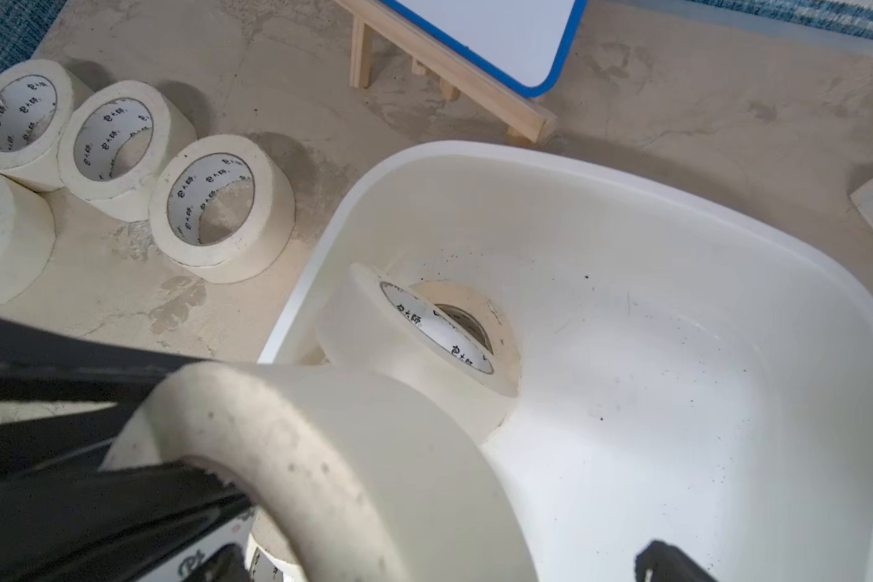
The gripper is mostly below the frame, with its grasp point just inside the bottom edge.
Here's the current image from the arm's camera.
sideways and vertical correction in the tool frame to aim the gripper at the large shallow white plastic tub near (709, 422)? right 7.2in, down 3.8in
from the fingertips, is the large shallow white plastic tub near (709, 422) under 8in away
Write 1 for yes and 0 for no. 0
